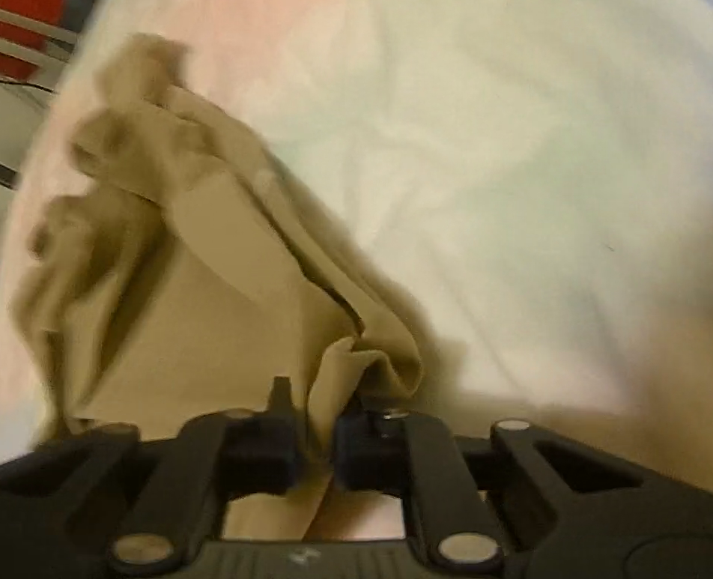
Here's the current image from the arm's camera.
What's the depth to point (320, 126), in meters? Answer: 0.230m
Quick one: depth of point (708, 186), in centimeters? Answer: 11.4cm
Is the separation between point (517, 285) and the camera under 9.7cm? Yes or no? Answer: No
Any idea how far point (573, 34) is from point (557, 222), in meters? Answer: 0.059m
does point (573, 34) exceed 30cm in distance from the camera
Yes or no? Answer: No
